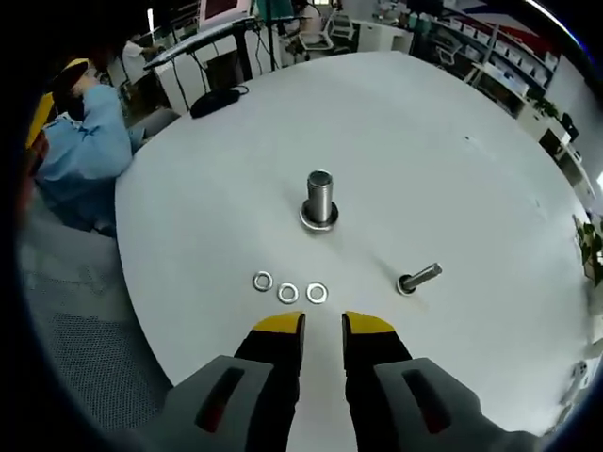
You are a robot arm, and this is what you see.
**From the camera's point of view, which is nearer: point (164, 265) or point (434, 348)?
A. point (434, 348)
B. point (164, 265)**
A.

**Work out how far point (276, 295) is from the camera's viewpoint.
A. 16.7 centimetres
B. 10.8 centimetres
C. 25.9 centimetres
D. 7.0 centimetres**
A.

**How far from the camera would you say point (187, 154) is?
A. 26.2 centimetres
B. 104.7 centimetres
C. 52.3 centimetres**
A.

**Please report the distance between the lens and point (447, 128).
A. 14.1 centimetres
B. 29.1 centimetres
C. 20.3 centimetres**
B.

